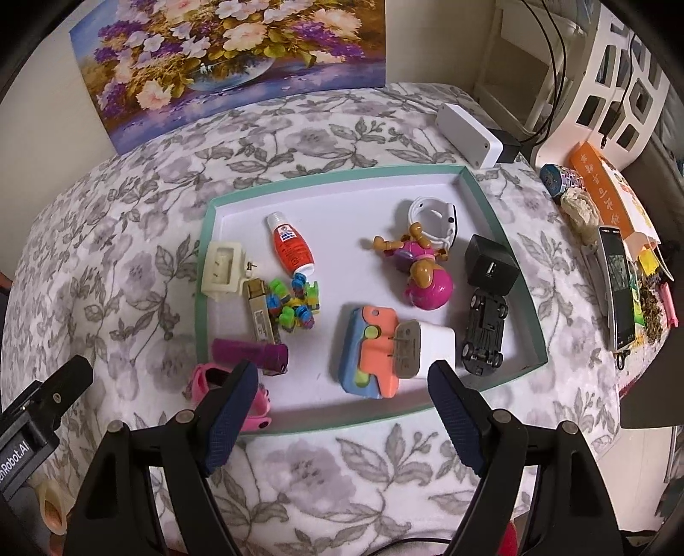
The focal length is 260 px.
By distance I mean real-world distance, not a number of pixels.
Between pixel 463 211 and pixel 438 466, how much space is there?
25.6cm

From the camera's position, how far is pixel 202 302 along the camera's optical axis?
209 millimetres

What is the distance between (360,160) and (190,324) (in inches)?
10.53

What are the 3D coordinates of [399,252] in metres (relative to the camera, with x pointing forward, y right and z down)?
(0.213, 0.048, -0.035)

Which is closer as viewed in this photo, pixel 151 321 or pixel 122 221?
pixel 151 321

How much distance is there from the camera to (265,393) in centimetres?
18.9

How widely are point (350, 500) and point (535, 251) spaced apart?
0.318 meters

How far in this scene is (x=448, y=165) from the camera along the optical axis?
0.251 meters

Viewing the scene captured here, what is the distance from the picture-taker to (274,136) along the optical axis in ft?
1.046

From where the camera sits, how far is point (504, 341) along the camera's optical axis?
0.206 m

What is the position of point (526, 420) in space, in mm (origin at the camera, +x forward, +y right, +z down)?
(178, 173, 118)

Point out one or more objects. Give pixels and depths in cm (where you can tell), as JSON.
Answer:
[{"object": "orange box", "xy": [606, 187]}, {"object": "grey floral cloth", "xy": [140, 222], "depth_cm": 27.8}, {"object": "flower painting", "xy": [231, 56]}, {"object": "green-rimmed tray", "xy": [496, 222], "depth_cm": 22.6}, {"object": "phone", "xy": [619, 290]}]

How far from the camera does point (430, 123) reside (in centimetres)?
32.8

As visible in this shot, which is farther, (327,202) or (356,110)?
(356,110)

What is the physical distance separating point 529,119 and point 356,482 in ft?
1.957

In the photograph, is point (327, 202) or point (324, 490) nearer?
point (324, 490)

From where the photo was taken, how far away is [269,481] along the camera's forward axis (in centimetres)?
17.1

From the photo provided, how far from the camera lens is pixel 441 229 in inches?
9.82
